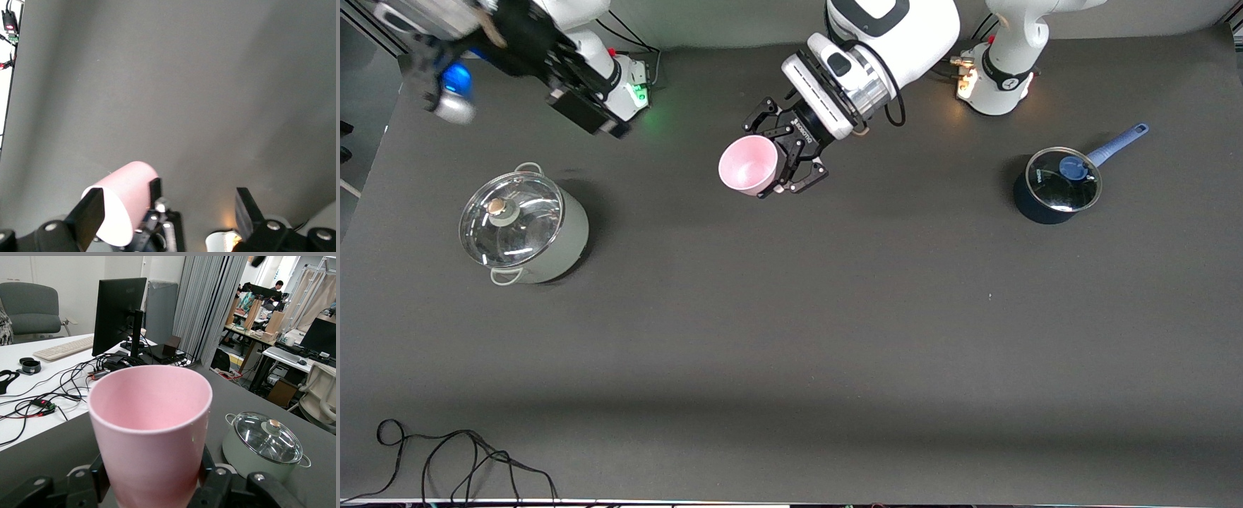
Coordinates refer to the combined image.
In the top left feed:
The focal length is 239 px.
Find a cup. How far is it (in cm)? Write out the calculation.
Pixel: (127, 195)
Opposite edges: (108, 174), (139, 225)
Size in pixels = √((139 - 108)² + (225 - 174)²) = 60 px
Actual size ≈ 7.8 cm
Depth = focal length · actual size / size in pixels = 239 · 7.8 / 60 = 31.1 cm
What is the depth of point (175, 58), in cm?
68.7
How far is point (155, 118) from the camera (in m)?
0.788
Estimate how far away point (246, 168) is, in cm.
83.2
